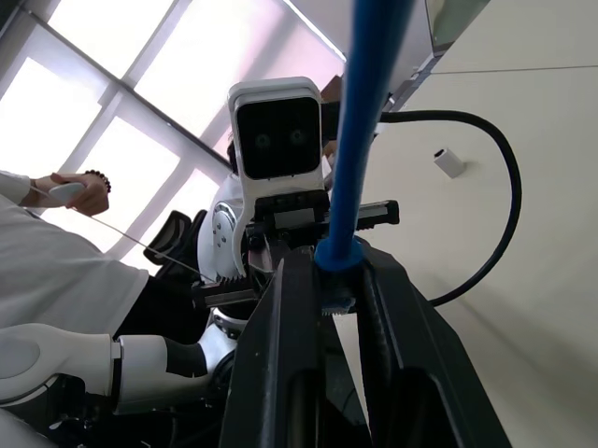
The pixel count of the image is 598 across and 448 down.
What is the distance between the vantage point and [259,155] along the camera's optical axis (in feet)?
0.61

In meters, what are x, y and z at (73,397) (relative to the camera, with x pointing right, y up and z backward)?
(-0.176, -0.138, -0.290)

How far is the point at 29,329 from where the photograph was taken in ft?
0.97

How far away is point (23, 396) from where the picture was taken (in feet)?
0.88

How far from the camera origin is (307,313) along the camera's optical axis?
67 millimetres

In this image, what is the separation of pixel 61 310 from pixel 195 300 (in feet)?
2.67

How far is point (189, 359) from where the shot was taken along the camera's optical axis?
34.7 centimetres

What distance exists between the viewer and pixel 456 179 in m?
0.43

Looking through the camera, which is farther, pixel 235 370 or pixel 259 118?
pixel 259 118

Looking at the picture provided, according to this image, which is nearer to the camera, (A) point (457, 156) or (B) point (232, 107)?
(B) point (232, 107)

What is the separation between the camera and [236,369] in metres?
0.06

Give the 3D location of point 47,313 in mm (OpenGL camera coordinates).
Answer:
(-549, -199, -811)

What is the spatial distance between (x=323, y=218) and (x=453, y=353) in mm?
140

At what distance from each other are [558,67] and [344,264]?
458 millimetres

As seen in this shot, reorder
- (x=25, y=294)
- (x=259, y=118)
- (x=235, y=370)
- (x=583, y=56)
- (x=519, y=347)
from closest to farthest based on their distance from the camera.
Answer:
1. (x=235, y=370)
2. (x=259, y=118)
3. (x=519, y=347)
4. (x=583, y=56)
5. (x=25, y=294)

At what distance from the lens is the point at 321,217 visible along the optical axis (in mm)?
199

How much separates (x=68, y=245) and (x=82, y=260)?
5.2 centimetres

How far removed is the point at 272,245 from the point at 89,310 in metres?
0.87

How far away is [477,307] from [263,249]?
0.21 meters

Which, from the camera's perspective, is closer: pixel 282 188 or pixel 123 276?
pixel 282 188

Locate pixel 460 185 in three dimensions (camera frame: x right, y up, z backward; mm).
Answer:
(190, 44, -420)

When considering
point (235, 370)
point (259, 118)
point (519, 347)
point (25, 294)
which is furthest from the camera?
point (25, 294)

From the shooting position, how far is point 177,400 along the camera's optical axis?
334mm
